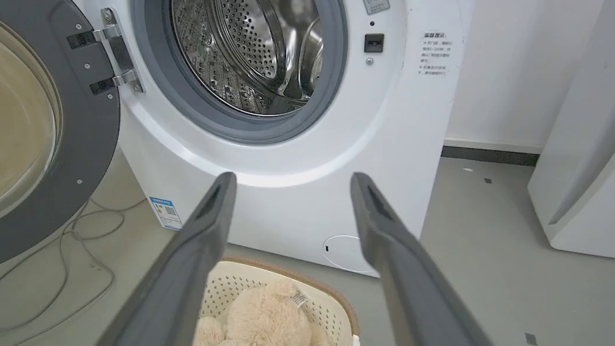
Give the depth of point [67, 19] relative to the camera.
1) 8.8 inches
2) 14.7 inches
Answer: 2)
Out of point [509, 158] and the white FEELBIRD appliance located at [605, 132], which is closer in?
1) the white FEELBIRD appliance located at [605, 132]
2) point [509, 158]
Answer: 1)
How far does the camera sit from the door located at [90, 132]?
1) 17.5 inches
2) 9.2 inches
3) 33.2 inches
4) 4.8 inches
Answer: 1)
